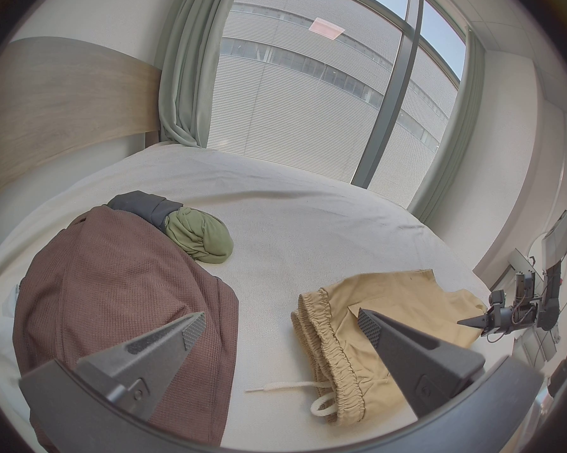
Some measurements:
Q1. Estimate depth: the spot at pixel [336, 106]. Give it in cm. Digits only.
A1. 106.3

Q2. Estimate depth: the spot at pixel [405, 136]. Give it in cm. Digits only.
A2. 115.7

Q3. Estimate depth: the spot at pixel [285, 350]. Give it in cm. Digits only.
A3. 16.8

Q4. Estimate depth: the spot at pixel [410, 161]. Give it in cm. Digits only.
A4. 128.8

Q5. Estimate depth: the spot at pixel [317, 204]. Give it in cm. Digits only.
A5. 58.9

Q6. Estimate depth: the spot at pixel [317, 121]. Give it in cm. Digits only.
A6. 110.5

